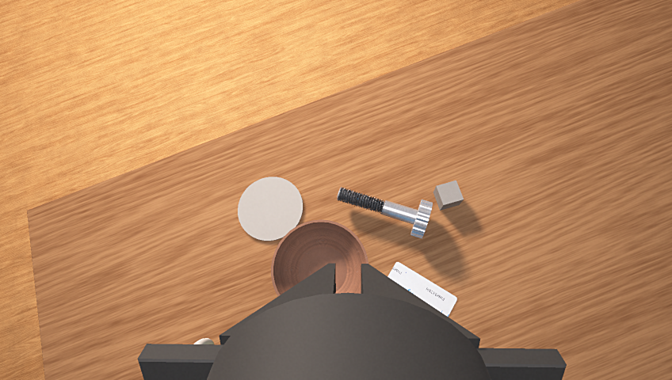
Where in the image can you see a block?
[448,195]

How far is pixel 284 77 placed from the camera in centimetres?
164.7

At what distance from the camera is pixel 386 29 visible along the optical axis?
5.498 feet

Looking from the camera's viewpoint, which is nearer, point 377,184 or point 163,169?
point 377,184

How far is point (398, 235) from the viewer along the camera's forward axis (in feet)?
1.672

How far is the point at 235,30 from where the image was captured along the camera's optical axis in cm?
174.7

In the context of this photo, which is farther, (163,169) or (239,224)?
(163,169)

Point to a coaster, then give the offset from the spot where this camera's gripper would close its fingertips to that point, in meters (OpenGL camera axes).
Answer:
(270,208), offset (-0.095, 0.008, -0.384)

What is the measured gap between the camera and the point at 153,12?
1.823 m

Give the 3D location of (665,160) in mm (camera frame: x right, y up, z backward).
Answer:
(433, 39, -509)

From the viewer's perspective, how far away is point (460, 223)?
0.507 meters

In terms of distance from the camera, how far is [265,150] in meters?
0.565

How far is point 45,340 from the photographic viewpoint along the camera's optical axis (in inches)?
19.99

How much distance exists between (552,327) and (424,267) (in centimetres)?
16.2

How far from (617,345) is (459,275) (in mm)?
190

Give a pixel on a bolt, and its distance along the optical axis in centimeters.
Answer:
(391,209), 48.7 centimeters

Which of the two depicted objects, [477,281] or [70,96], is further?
[70,96]

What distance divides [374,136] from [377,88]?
8.0 cm

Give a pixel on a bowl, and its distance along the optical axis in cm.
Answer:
[315,253], 50.8 cm

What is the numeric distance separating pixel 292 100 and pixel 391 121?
1113 millimetres

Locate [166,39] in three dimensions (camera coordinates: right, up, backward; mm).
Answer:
(-772, 685, -1765)
